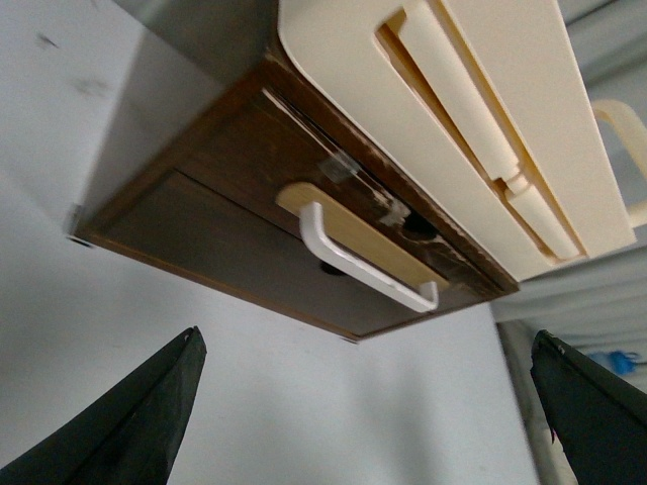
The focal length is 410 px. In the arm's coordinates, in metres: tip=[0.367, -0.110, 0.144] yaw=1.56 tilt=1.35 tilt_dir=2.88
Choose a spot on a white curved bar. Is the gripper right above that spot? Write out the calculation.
White curved bar: at (421, 302)
Going straight down, the gripper lands at: (10, 471)
Error right in the picture ≈ 0.188 m
Error up in the picture ≈ 0.133 m
Picture right, in the arm's axes = (cos(yaw), sin(yaw)) = (cos(1.56), sin(1.56)) = (0.011, 1.000)
Picture up, in the arm's axes = (-sin(yaw), cos(yaw)) = (-1.000, 0.011)
Move = error right × picture right + error up × picture up = 0.188 × (0.011, 1.000) + 0.133 × (-1.000, 0.011) = (-0.131, 0.189) m
New position = tip + move = (0.367, -0.110) + (-0.131, 0.189) = (0.236, 0.079) m
Length of the move = √((-0.131)² + 0.189²) = 0.230 m
Lined up (within 0.02 m)? 0.230 ≥ 0.02, so no
